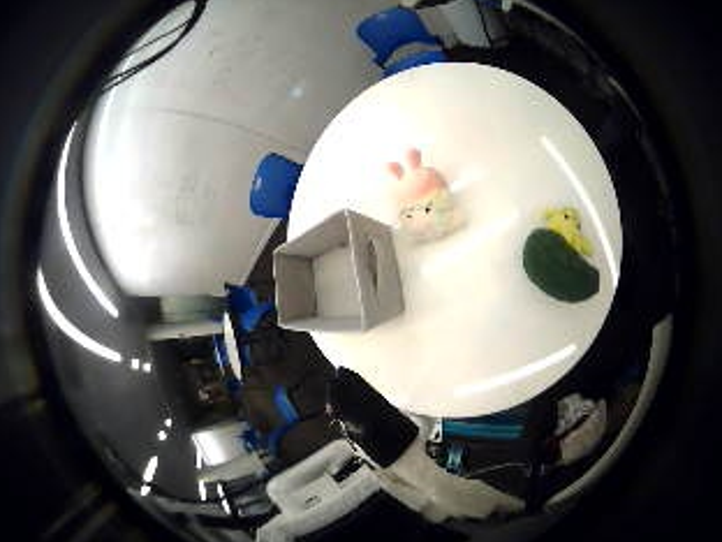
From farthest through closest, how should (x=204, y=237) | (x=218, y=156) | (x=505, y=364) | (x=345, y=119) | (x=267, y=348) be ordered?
1. (x=267, y=348)
2. (x=204, y=237)
3. (x=218, y=156)
4. (x=345, y=119)
5. (x=505, y=364)

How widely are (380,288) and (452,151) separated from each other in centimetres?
34.4

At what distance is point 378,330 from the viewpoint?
1.473 feet

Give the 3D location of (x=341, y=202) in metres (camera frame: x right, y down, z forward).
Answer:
(-0.064, -0.223, 0.543)

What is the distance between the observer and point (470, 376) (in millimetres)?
293

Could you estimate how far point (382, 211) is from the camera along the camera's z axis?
444 millimetres

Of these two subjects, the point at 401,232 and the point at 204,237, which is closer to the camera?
the point at 401,232

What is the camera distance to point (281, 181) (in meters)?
0.97

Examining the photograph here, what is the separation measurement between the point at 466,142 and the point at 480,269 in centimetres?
28.2

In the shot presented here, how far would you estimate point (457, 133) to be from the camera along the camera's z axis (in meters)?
0.30

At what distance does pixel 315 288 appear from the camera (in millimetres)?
596

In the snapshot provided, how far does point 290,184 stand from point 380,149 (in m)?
0.78

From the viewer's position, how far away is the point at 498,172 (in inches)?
10.12

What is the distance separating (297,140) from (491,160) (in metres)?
1.94

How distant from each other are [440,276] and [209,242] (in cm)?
322.6

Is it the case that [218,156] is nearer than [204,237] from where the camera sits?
Yes

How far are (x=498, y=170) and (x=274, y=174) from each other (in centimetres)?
115.6

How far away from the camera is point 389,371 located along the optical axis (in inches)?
16.58

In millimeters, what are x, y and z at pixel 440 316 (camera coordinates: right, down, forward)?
(171, 97, 348)

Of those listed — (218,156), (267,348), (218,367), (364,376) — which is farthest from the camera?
(218,367)

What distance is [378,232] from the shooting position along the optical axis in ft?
1.22

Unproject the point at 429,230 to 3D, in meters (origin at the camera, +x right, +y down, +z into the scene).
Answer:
(0.130, -0.077, 0.314)

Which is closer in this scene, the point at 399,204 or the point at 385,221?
the point at 399,204
